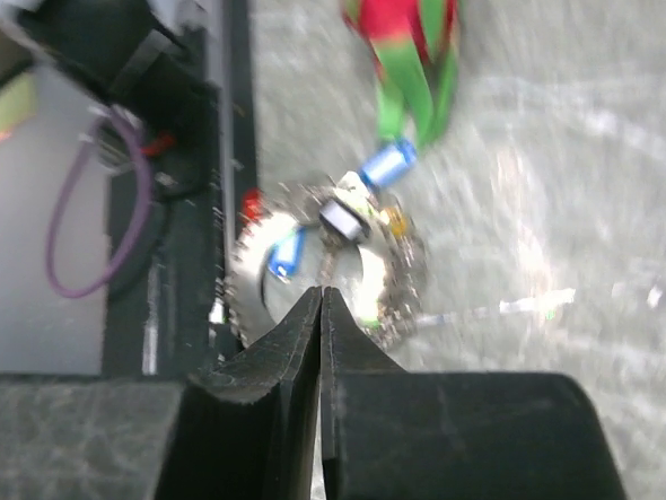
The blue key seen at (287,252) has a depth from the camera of 13.8 inches.
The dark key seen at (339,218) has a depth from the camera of 13.5 inches.
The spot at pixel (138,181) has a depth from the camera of 16.7 inches.
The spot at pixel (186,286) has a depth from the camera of 14.7 inches.
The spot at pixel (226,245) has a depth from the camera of 14.9 inches.
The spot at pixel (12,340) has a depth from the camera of 16.7 inches.
